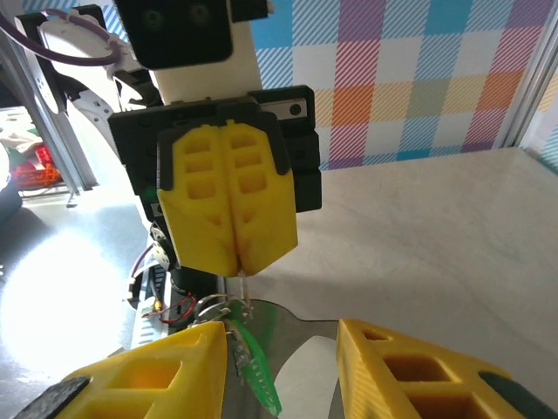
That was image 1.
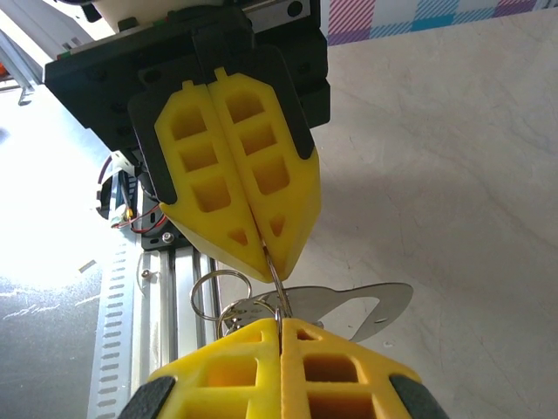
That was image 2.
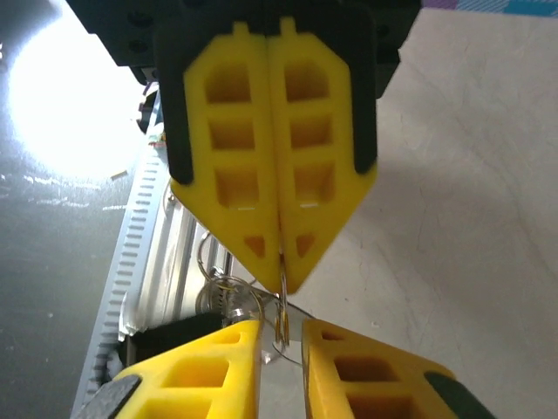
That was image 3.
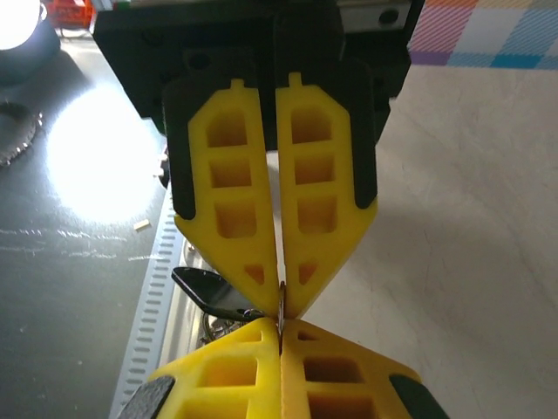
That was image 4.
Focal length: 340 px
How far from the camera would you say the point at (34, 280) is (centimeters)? 43.1 cm
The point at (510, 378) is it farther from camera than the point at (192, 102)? Yes
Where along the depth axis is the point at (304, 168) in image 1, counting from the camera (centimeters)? 18.5 cm
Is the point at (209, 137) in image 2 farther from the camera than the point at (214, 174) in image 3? Yes
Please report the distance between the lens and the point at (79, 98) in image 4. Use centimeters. 58.5 cm
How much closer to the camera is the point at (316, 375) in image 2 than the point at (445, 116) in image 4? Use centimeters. 49.3 cm
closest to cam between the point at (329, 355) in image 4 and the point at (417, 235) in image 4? The point at (329, 355) in image 4
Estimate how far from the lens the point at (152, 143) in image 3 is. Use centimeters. 44.9 cm
